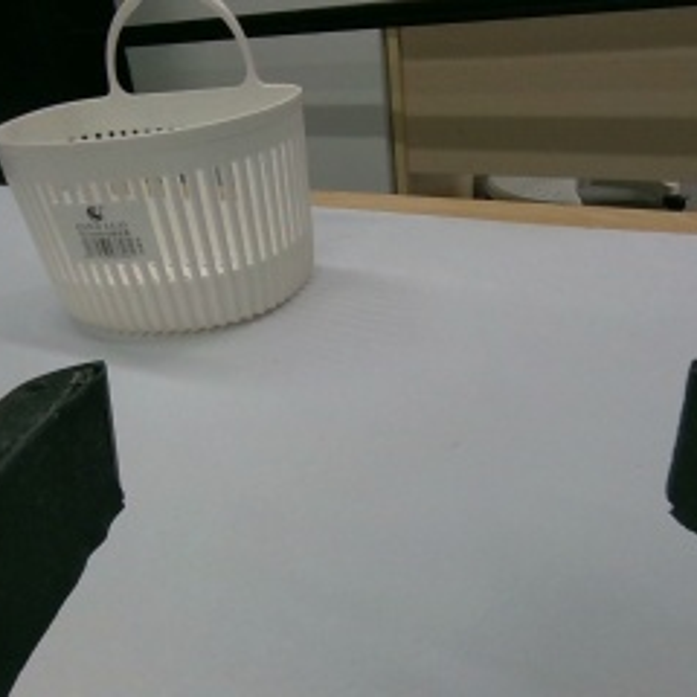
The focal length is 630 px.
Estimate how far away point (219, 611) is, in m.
0.179
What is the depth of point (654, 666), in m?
0.152
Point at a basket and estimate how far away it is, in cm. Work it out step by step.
Position in the image: (161, 230)
Endpoints: (30, 229), (301, 110)
Apparent size = sqrt((301 - 30)^2 + (229 - 110)^2) = 296 px
True size: about 14.5 cm
Depth = focal length * true size / apparent size = 630 * 14.5 / 296 = 30.9 cm
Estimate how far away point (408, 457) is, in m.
0.226
